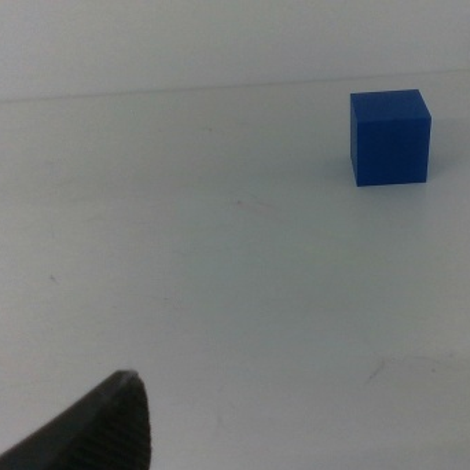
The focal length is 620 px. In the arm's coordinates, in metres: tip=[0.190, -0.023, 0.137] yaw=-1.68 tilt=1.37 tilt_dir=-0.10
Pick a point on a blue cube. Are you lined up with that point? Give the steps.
Blue cube: pixel (390, 118)
Where the gripper would land, going straight down: below the picture
Offset right in the picture ≈ 0.049 m
Offset up in the picture ≈ 0.321 m
Picture right, in the arm's axes = (cos(yaw), sin(yaw)) = (cos(-1.68), sin(-1.68)) = (-0.109, -0.994)
Picture up, in the arm's axes = (-sin(yaw), cos(yaw)) = (0.994, -0.109)
Move = offset right × picture right + offset up × picture up = 0.049 × (-0.109, -0.994) + 0.321 × (0.994, -0.109) = (0.314, -0.084) m
Goal = tip + move = (0.190, -0.023) + (0.314, -0.084) = (0.504, -0.107) m
Distance to move = √(0.314² + (-0.084)²) = 0.325 m
Lined up (within 0.02 m)? 0.325 ≥ 0.02, so no
